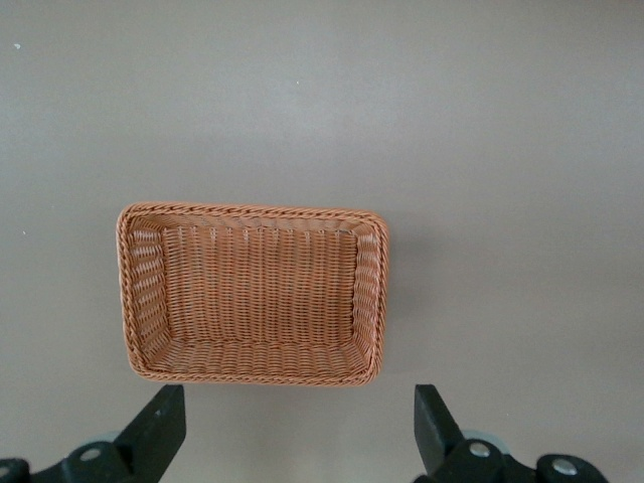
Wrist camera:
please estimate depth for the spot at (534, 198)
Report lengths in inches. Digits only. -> 21.5
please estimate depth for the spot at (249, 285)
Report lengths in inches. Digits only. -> 22.1
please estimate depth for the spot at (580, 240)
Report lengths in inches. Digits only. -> 22.0
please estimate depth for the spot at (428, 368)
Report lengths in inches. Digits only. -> 23.4
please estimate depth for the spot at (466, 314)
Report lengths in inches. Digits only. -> 22.8
